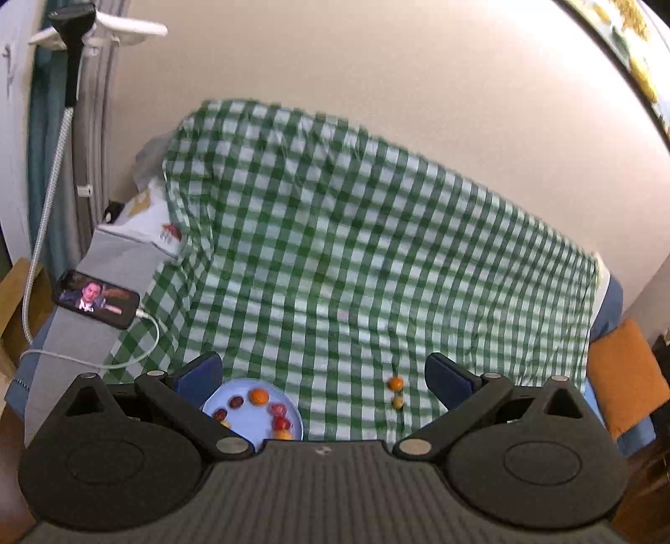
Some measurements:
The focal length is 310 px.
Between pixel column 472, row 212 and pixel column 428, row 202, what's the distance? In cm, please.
The segment joining pixel column 472, row 212 and pixel column 428, row 202 has a length of 15.0 cm.

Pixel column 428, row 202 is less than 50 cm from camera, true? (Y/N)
N

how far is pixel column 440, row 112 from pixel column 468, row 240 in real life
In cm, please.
The segment joining pixel column 468, row 240 and pixel column 440, row 112 has a length of 38.8 cm.

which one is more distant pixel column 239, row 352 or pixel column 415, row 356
From the camera's viewpoint, the farther of pixel column 239, row 352 and pixel column 415, row 356 is pixel column 415, row 356.

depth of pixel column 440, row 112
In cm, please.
Seen from the camera, pixel column 440, row 112 lies at a depth of 75.1 cm.

